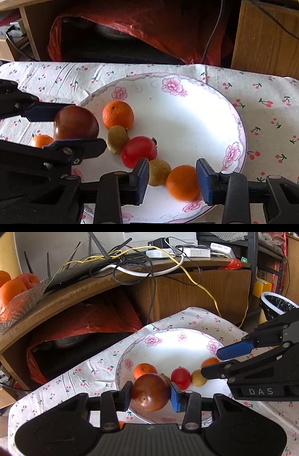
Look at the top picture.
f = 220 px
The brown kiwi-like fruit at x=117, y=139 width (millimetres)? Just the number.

20

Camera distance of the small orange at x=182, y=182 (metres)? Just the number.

0.165

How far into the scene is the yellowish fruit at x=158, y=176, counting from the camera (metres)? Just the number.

0.183

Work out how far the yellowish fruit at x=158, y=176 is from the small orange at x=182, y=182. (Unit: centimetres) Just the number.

2.6

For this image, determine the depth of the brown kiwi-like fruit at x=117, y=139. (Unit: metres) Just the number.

0.205

